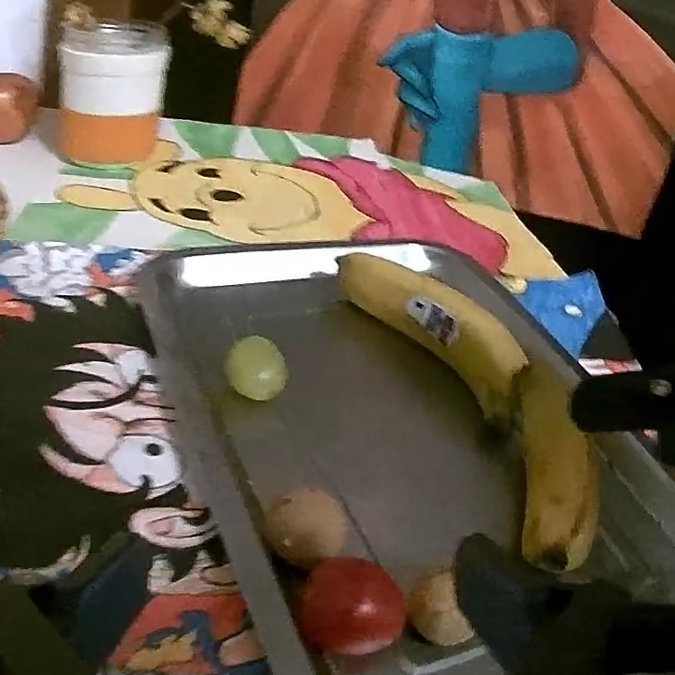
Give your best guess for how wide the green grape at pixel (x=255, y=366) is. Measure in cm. My estimate is 2.6 cm.
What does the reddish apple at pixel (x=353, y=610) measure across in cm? Roughly 3.1 cm.
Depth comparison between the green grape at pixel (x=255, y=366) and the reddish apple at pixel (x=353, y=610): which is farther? The green grape is further.
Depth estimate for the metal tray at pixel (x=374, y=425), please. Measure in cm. It's roughly 30.1 cm from the lens.
